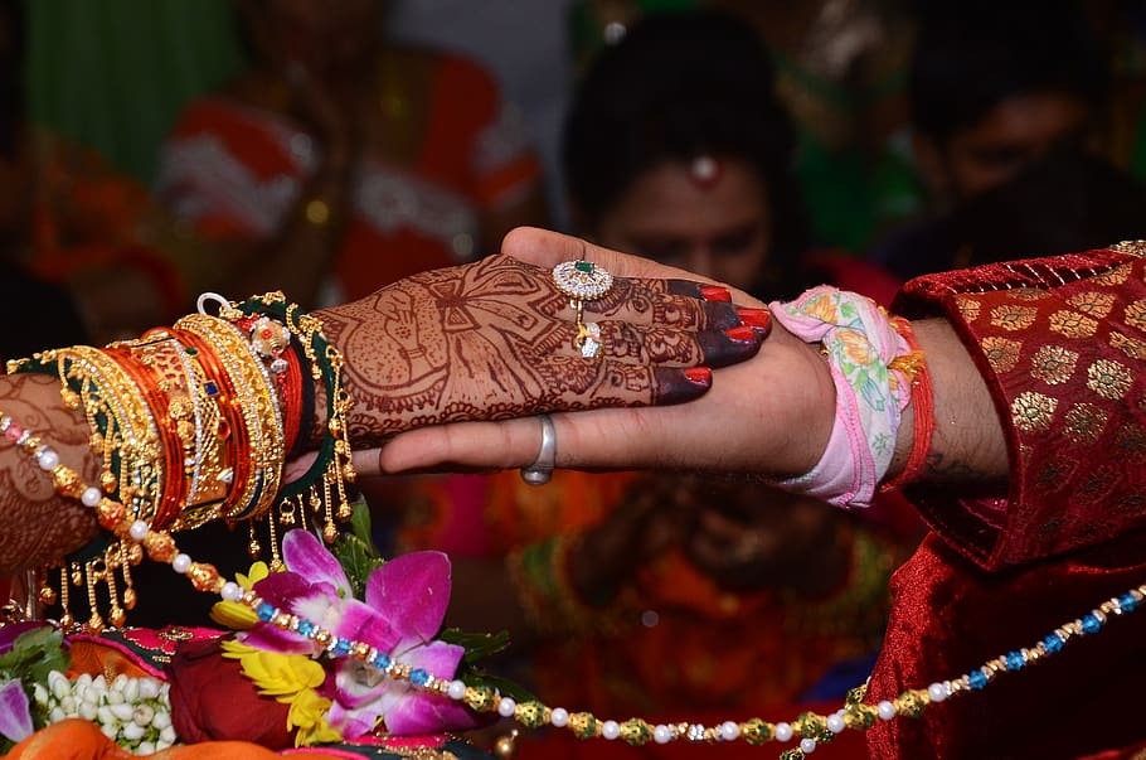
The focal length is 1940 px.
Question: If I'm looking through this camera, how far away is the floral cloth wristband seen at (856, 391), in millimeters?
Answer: around 713 millimeters

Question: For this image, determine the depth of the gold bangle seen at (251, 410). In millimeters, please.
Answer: around 662 millimeters

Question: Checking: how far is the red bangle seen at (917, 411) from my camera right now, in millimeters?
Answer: around 711 millimeters

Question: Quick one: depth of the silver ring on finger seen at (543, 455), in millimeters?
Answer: around 697 millimeters

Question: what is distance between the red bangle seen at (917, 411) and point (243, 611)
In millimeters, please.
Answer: around 253 millimeters

